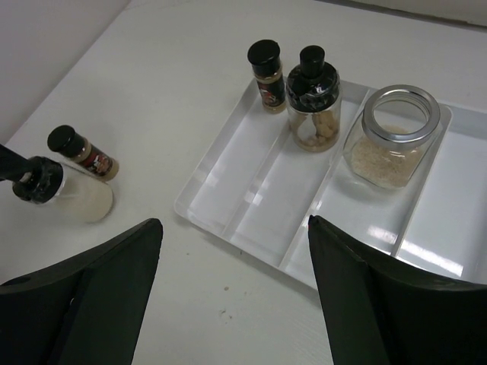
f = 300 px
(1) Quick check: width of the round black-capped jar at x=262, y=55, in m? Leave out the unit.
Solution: 0.034
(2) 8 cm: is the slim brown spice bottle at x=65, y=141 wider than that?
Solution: Nope.
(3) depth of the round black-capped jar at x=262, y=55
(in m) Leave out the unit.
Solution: 0.364
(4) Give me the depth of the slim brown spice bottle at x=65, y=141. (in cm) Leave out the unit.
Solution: 39.0
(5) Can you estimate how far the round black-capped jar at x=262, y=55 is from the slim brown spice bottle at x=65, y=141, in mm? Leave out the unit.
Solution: 277
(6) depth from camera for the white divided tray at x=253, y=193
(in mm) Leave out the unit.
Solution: 406
